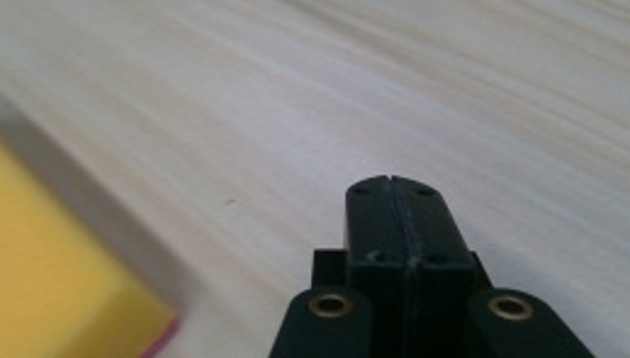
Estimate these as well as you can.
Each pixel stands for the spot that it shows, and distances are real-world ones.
straight-line distance the spot at pixel (x=52, y=62) to the spot at pixel (x=64, y=225) = 3.7 in.
deeper object, the spot at pixel (x=169, y=329) vs the spot at pixel (x=424, y=256) = The spot at pixel (x=169, y=329).
the spot at pixel (x=52, y=62) camera depth = 7.7 in.
nearest to cam (the spot at pixel (x=64, y=225)|the spot at pixel (x=439, y=247)) = The spot at pixel (x=439, y=247).
straight-line distance the spot at pixel (x=439, y=247) to the spot at pixel (x=69, y=249) = 3.4 in.
